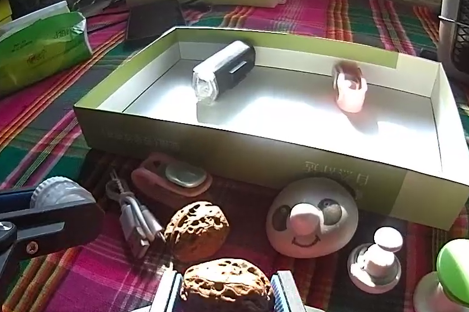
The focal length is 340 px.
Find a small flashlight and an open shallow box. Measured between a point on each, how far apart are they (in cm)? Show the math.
Small flashlight: at (224, 71), depth ~ 25.2 cm
Open shallow box: at (393, 178), depth ~ 15.2 cm
Offset in the image plane ~ 11.9 cm
Depth offset = 25.2 - 15.2 = 10.0 cm
Total distance = sqrt(offset in the image plane**2 + depth offset**2) = sqrt(11.9**2 + 10.0**2) = 15.5 cm
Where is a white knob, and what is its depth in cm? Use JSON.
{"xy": [377, 262], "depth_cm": 13.5}
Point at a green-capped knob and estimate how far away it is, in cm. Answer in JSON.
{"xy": [458, 281], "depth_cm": 11.1}
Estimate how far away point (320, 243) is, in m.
0.149
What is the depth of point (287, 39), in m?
0.267
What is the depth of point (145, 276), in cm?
16.3
